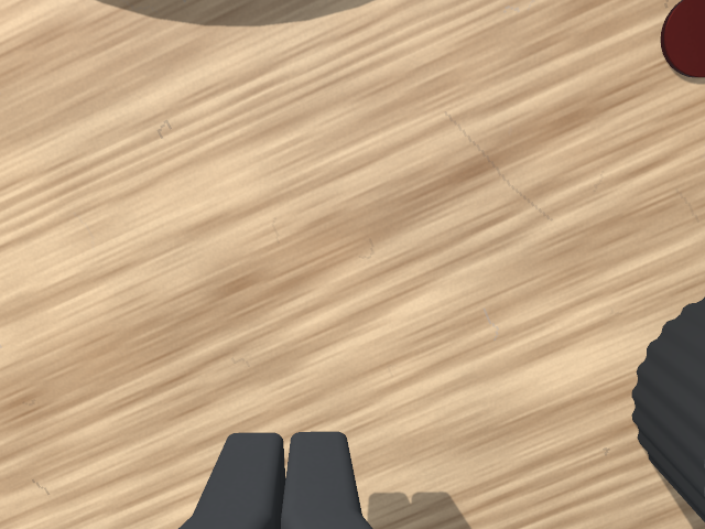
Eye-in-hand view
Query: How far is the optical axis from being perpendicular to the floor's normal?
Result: Approximately 76 deg.
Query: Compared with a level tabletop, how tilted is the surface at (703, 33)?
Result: Approximately 0 deg.
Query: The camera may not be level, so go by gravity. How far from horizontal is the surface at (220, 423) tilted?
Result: Approximately 0 deg.
